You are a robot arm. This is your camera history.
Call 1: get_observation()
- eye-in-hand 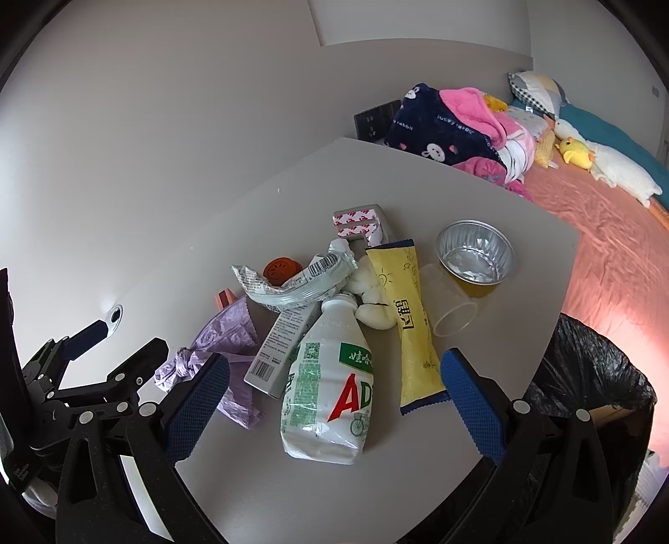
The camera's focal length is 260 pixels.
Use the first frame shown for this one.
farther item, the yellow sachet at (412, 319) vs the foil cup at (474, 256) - the foil cup
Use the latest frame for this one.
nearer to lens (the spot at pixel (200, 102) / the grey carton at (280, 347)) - the grey carton at (280, 347)
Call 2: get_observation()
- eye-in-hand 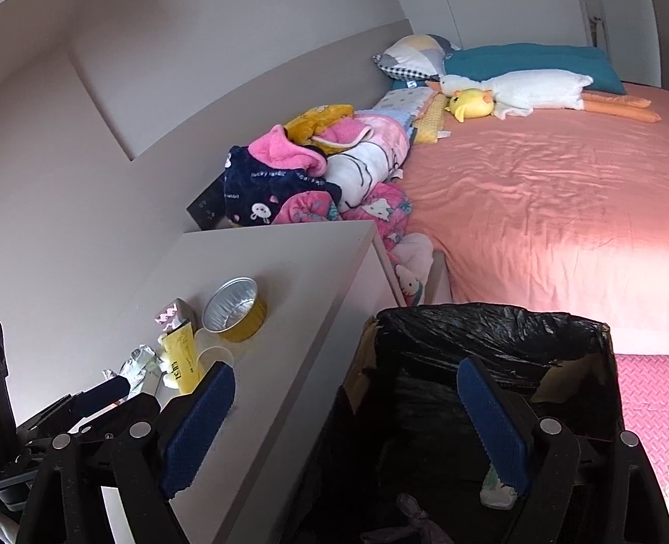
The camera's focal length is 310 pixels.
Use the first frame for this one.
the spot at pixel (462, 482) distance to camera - 13.5 centimeters
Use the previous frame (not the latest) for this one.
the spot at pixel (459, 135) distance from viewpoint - 42.7 centimeters
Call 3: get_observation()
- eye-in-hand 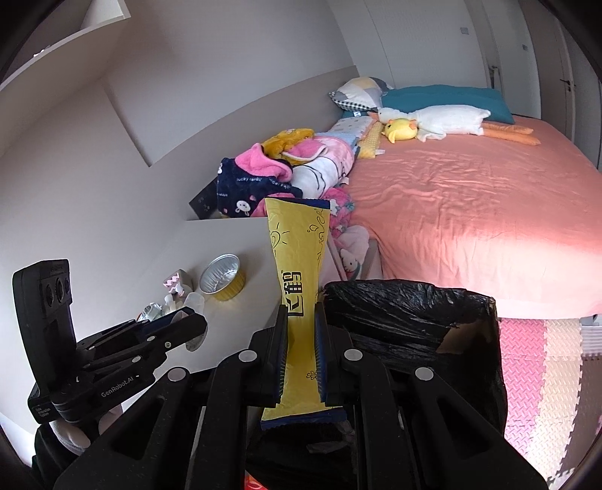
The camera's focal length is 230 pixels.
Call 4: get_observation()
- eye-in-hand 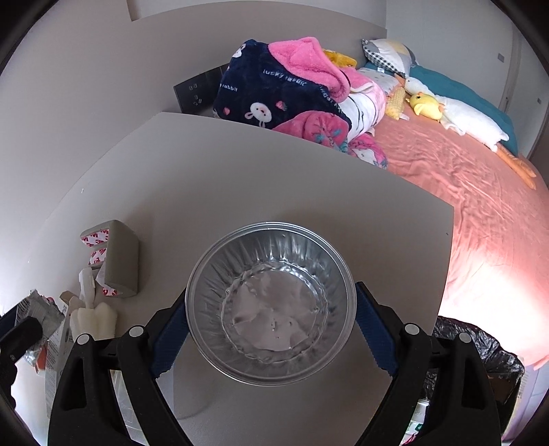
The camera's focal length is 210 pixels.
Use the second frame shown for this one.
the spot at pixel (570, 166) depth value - 73.6 centimeters
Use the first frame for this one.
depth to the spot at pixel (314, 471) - 16.3 centimeters
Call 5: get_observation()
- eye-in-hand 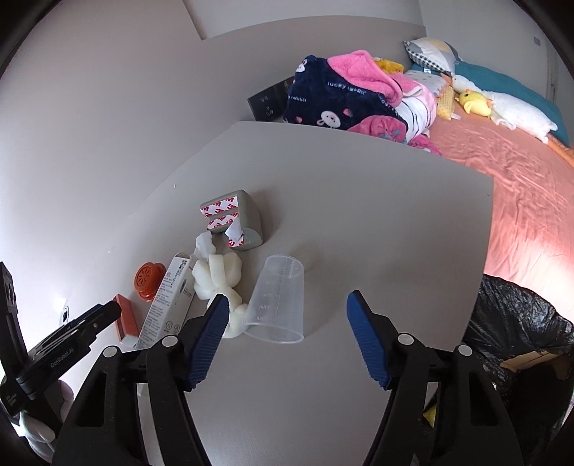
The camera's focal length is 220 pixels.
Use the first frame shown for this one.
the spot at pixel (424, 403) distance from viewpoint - 17.2 centimeters
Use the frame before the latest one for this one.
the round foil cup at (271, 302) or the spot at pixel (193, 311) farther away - the round foil cup at (271, 302)
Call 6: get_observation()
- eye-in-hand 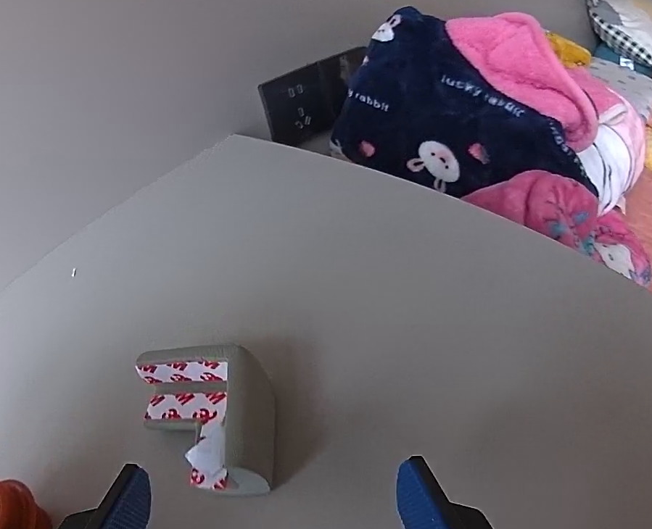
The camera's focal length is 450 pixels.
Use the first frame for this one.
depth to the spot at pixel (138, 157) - 26.4 centimeters
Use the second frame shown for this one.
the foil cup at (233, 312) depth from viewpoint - 40.1 centimeters
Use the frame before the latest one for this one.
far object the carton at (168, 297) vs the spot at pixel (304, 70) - the spot at pixel (304, 70)
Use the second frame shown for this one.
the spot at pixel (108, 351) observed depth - 47.6 centimeters
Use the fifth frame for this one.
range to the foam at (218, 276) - 17.0 centimeters
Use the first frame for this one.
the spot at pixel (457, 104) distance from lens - 41.9 centimeters
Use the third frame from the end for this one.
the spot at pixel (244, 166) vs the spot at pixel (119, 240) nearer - the spot at pixel (119, 240)
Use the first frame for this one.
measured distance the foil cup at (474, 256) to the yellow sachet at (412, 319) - 12.8 centimeters
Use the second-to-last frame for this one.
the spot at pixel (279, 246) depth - 20.4 centimeters
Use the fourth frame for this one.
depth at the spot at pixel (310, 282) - 11.6 centimeters
